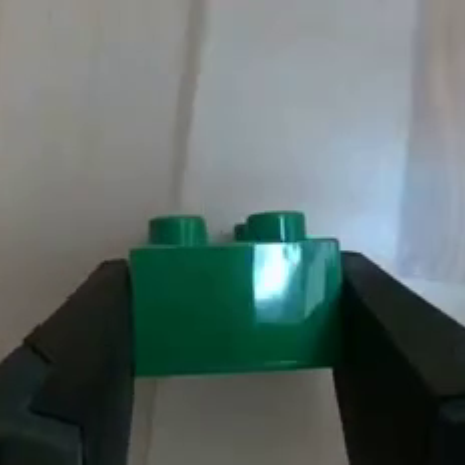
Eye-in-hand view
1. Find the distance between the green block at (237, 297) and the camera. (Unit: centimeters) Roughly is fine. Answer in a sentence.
The estimated depth of the green block at (237, 297) from the camera is 9 centimeters.
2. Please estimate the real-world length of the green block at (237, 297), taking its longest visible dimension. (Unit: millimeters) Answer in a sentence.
Physically, the green block at (237, 297) is about 30 millimeters in length.
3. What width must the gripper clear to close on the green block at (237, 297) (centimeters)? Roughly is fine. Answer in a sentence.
The green block at (237, 297) measures 2 centimeters across.
